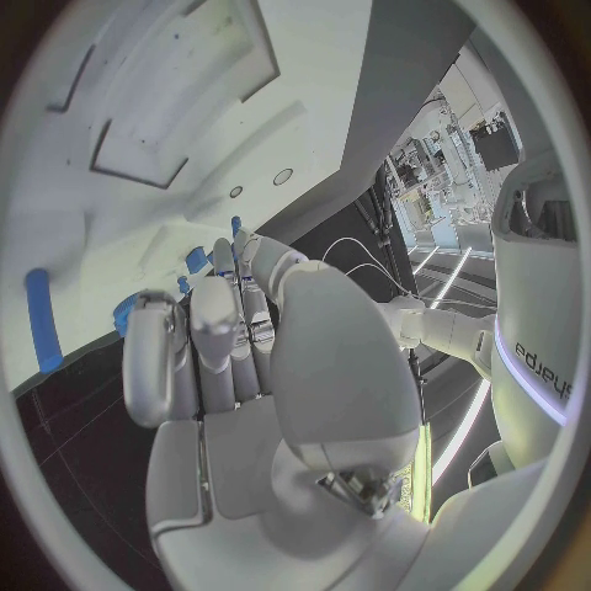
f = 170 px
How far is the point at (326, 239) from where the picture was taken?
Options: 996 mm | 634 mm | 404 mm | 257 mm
634 mm
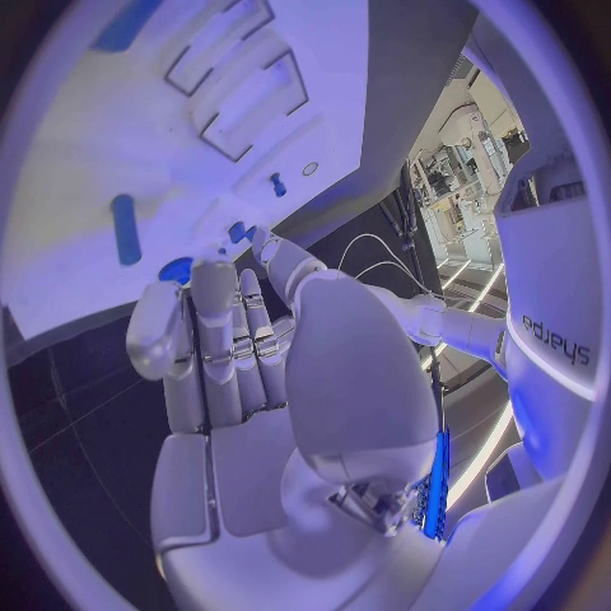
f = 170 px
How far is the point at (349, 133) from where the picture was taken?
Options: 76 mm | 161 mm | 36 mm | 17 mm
161 mm
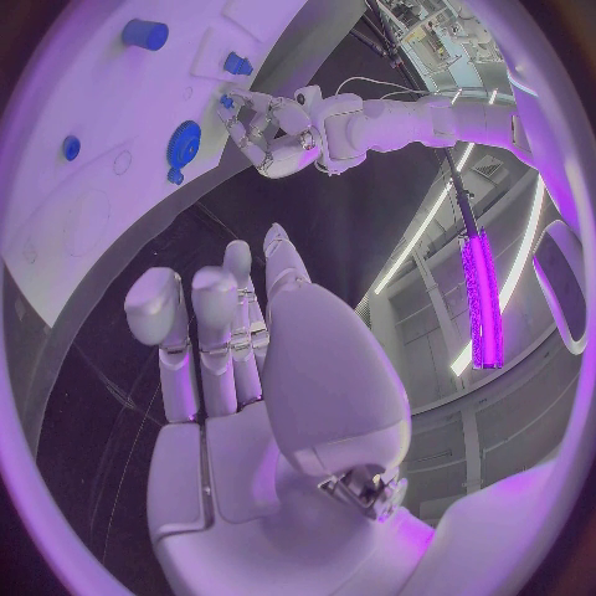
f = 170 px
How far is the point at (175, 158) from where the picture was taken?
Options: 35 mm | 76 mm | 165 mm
165 mm
